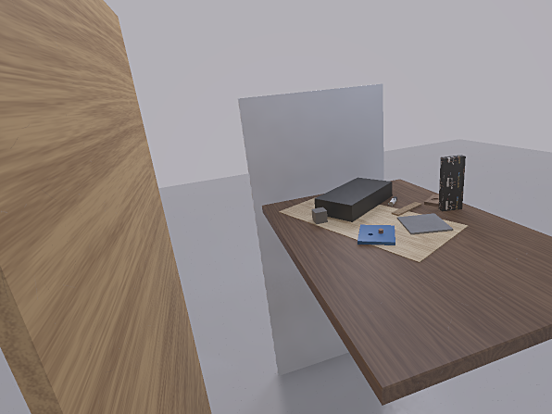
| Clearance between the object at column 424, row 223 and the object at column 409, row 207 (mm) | 16mm |
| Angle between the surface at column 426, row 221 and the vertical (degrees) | 90 deg |
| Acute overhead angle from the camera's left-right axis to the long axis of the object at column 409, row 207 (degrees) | 33 deg |
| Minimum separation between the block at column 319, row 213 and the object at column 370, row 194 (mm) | 12mm |
